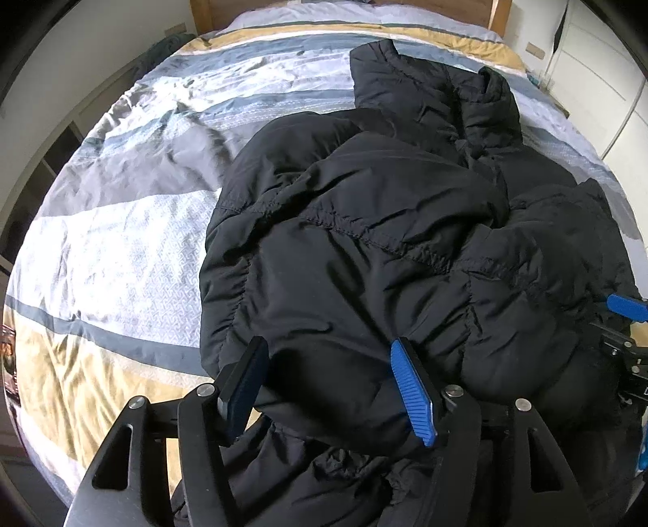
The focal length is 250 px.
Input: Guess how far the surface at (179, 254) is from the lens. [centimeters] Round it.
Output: 22 cm.
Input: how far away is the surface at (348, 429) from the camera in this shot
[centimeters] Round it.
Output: 11 cm.
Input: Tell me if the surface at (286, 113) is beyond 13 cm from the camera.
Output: Yes.
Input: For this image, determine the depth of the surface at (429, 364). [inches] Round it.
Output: 4 in.
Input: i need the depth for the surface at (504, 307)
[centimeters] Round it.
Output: 11 cm.
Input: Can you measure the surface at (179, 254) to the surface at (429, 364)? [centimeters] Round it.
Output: 24 cm.
